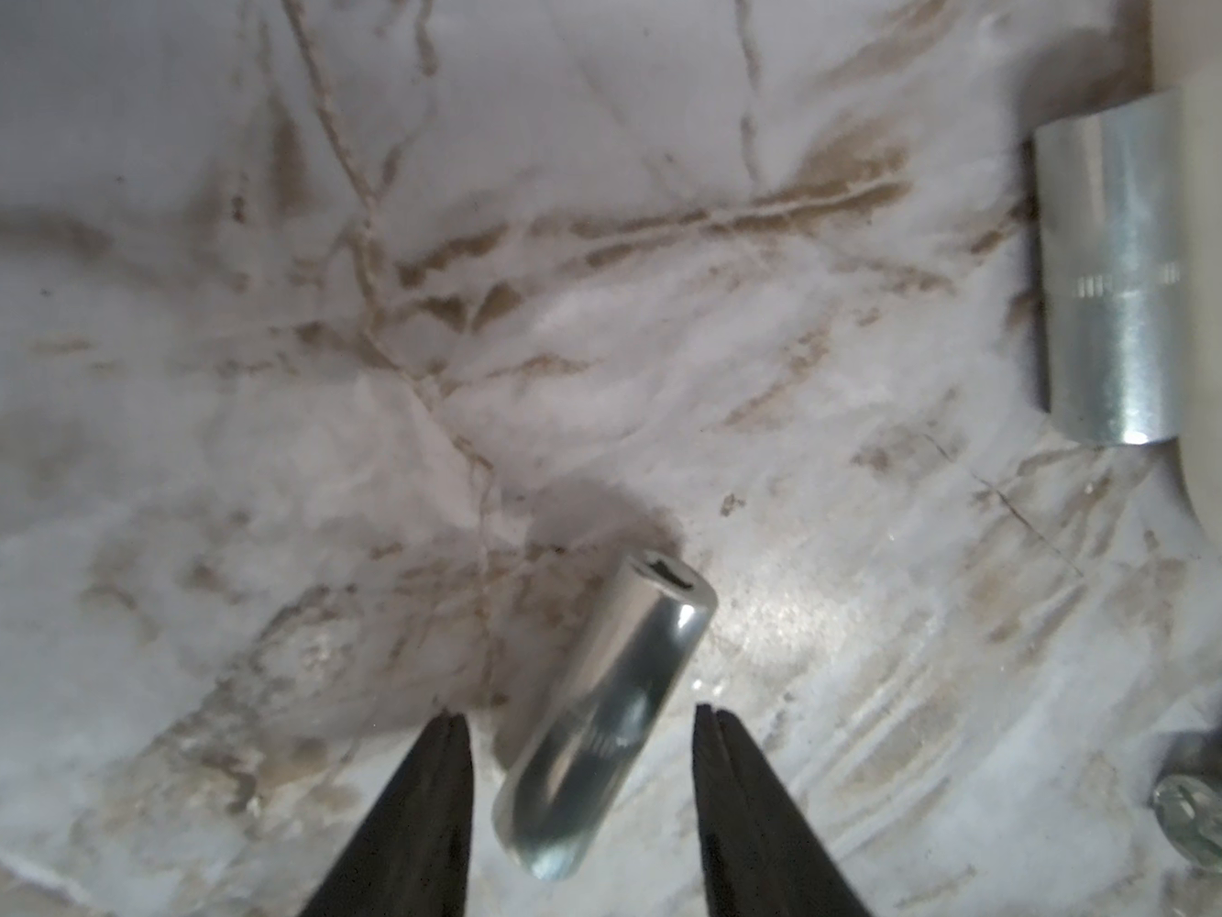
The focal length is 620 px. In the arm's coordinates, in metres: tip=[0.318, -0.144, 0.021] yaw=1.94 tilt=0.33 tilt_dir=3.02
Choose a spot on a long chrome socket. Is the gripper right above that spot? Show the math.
Long chrome socket: pixel (600, 707)
Where the gripper would land: (587, 744)
Error right in the image ≈ 0.001 m
Error up in the image ≈ 0.006 m
Image right, in the arm's axes = (cos(yaw), sin(yaw)) = (cos(1.94), sin(1.94)) = (-0.361, 0.933)
Image up, in the arm's axes = (-sin(yaw), cos(yaw)) = (-0.933, -0.361)
Move = error right × image right + error up × image up = 0.001 × (-0.361, 0.933) + 0.006 × (-0.933, -0.361) = (-0.006, -0.001) m
New position = tip + move = (0.318, -0.144) + (-0.006, -0.001) = (0.312, -0.145) m
Distance to move = √((-0.006)² + (-0.001)²) = 0.006 m
Lined up (within 0.02 m)? 0.006 < 0.02, so yes
